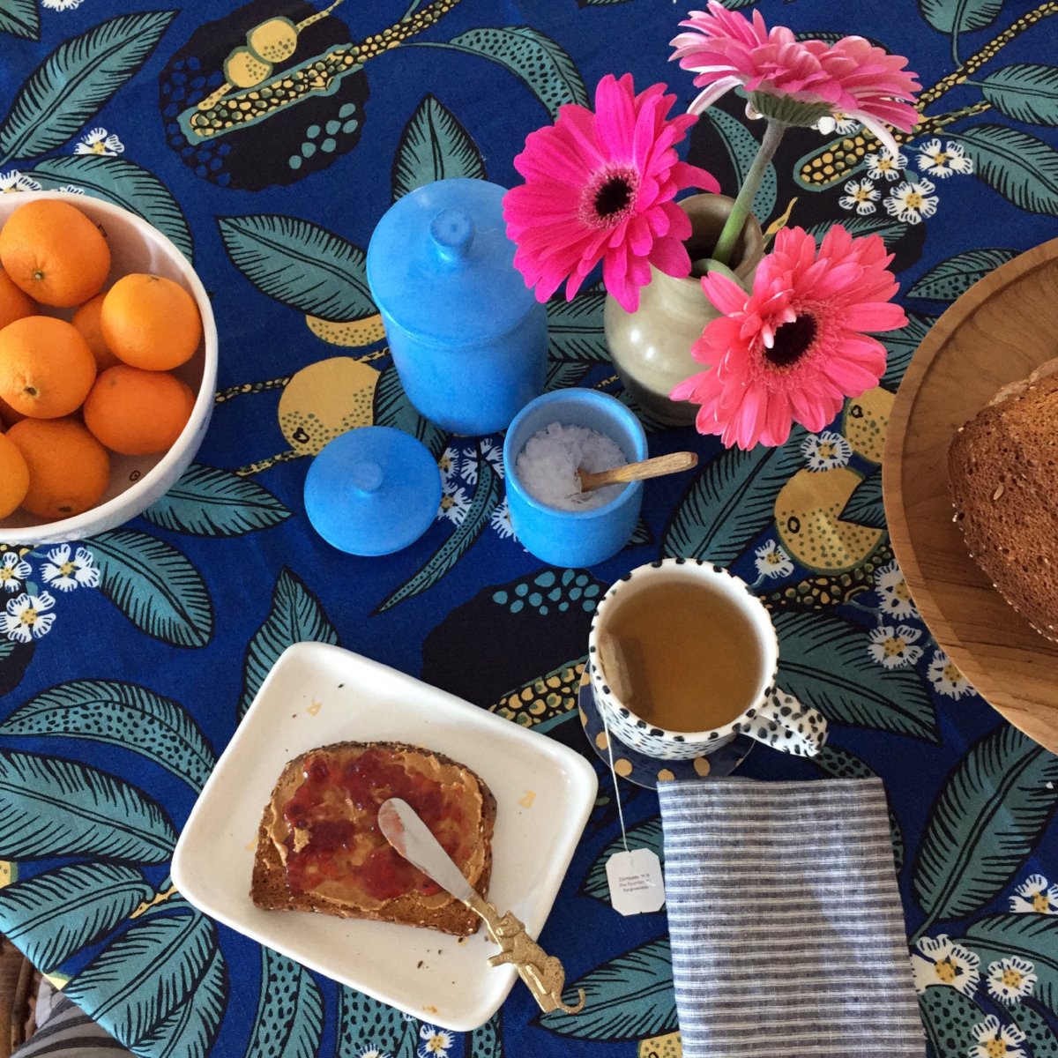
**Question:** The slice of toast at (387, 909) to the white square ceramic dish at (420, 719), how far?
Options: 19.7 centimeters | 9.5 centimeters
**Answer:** 9.5 centimeters

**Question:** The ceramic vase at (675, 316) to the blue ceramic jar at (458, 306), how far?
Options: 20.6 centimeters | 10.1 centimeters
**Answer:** 10.1 centimeters

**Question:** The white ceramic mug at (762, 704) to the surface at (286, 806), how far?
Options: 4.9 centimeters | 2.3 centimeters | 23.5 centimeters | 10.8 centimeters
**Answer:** 23.5 centimeters

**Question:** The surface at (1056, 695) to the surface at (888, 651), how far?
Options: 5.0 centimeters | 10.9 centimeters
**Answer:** 10.9 centimeters

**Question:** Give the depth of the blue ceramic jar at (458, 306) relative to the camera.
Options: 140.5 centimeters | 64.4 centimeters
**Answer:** 64.4 centimeters

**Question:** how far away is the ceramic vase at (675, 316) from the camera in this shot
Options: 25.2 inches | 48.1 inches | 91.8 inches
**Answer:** 25.2 inches

